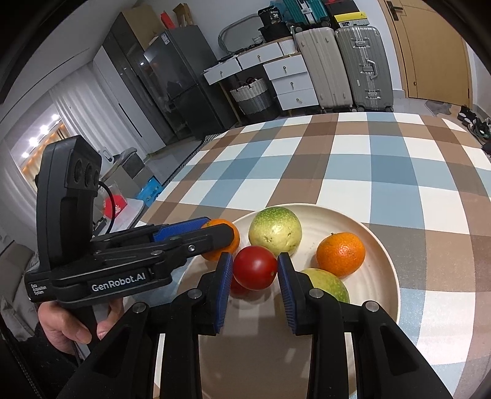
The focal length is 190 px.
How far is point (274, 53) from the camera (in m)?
1.117
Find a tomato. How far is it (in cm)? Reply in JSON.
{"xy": [254, 271], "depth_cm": 11.6}
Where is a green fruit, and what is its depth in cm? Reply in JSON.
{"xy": [274, 230], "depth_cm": 15.4}
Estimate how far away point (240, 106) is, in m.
1.675
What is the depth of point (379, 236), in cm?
15.6
